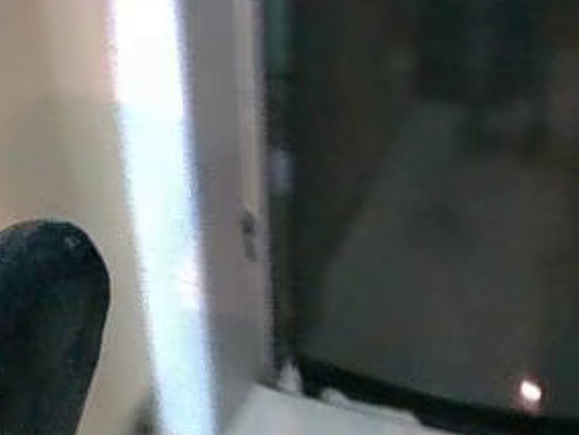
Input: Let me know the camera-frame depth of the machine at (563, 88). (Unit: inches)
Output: The machine at (563, 88) sits about 34.5 in away.
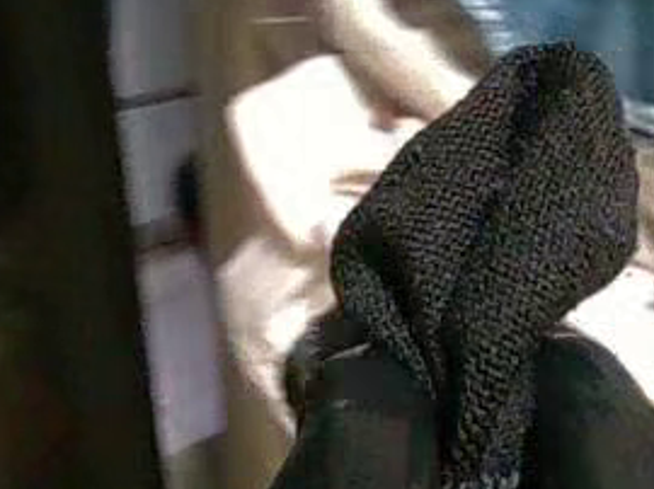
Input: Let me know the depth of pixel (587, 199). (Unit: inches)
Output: Pixel (587, 199) sits about 3.3 in away.
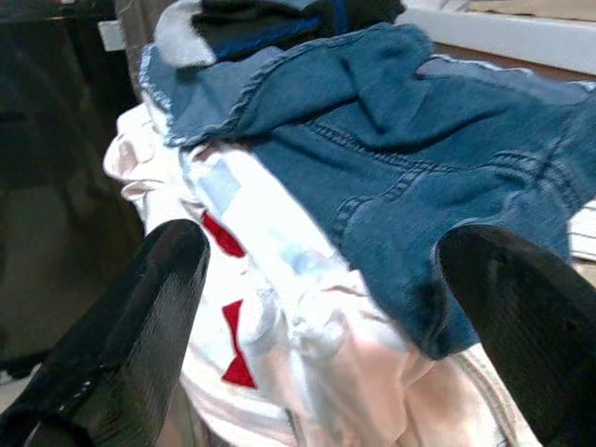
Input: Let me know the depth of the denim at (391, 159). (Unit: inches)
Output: The denim at (391, 159) sits about 7.8 in away.
